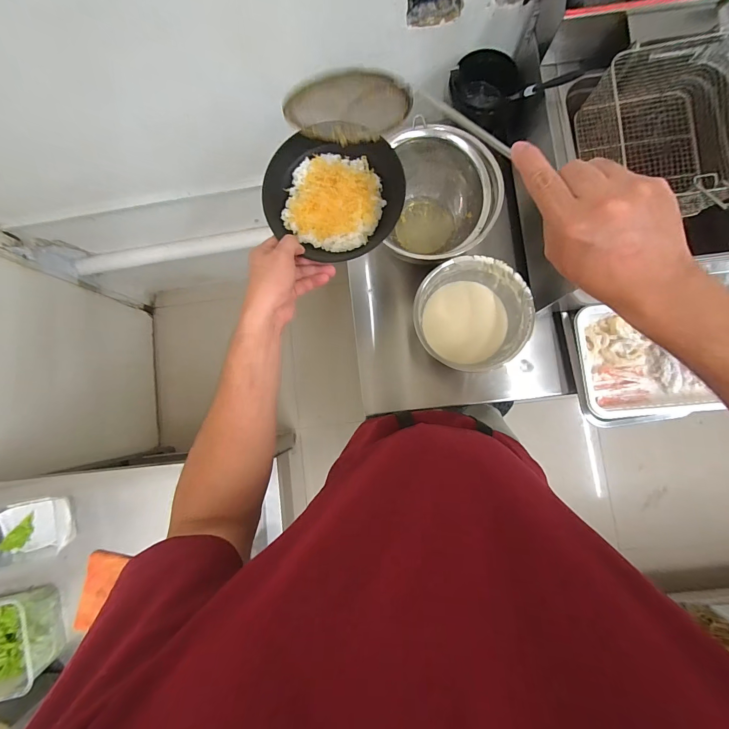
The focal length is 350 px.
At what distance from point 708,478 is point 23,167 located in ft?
7.174

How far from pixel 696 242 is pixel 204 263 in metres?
1.517

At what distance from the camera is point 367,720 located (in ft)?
0.571

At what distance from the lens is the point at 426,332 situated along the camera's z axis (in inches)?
25.27

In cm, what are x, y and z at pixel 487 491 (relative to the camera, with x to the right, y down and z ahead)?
(10.9, 11.2, 31.0)

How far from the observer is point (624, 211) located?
0.229 metres

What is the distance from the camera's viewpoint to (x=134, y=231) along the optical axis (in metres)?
1.045

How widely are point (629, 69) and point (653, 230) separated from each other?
0.414 meters

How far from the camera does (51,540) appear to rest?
68.4cm

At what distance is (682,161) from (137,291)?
5.104 feet

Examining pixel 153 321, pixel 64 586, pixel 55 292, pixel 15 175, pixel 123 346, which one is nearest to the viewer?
pixel 64 586

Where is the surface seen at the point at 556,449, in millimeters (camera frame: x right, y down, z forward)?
(922, 410, 1680)

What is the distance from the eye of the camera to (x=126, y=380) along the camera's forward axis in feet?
4.303

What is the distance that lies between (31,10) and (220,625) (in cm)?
103.9

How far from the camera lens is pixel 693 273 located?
0.792 ft

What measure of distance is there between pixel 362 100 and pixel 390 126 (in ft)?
0.138

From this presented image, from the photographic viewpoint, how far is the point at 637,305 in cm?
26.0

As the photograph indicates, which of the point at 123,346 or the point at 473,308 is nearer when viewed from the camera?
the point at 473,308

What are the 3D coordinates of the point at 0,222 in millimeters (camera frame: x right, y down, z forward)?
(-914, -355, 877)

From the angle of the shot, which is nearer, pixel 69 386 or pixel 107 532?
pixel 107 532

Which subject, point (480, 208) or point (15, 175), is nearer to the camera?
point (480, 208)

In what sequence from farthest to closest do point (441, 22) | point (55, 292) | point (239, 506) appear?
1. point (55, 292)
2. point (441, 22)
3. point (239, 506)

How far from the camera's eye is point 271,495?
3.796ft
